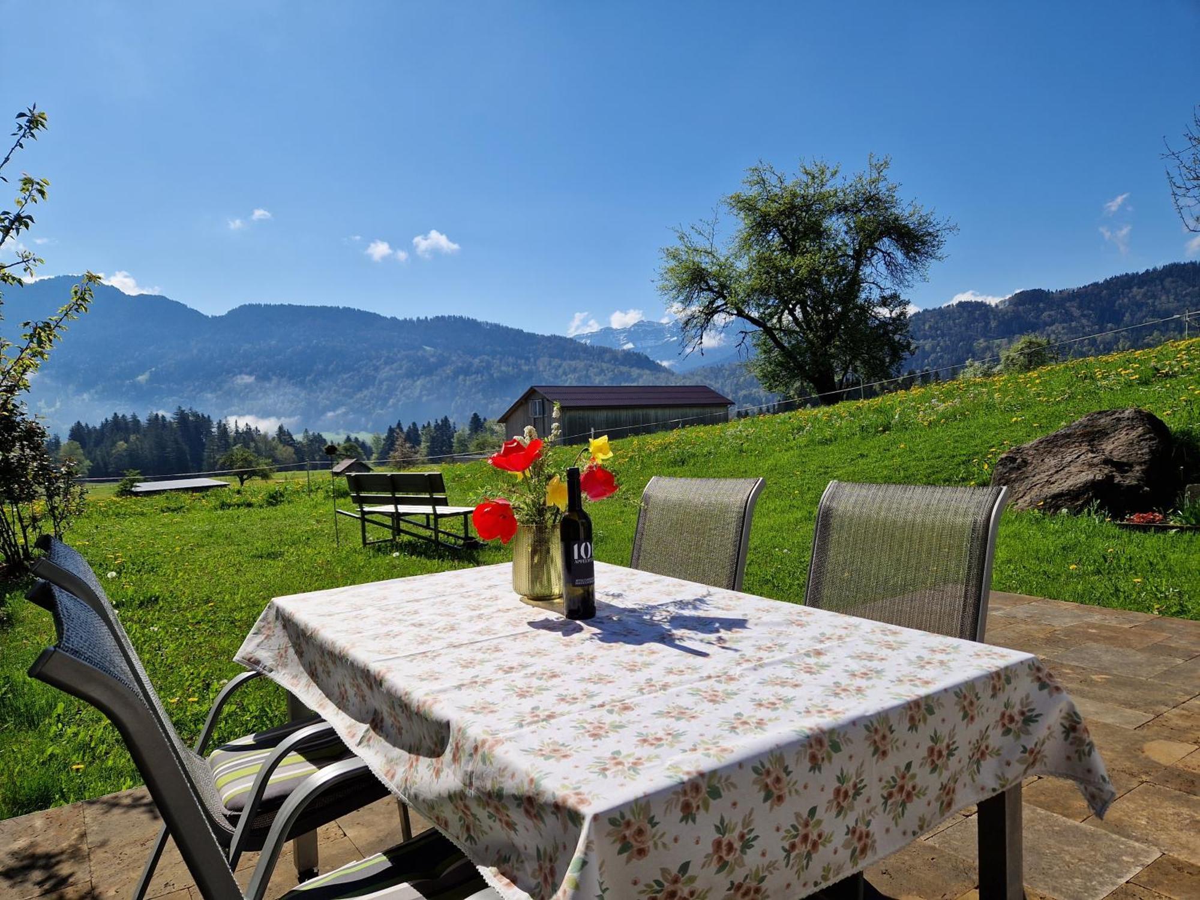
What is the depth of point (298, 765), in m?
1.89
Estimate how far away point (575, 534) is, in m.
1.73
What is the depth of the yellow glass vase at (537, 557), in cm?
191.0
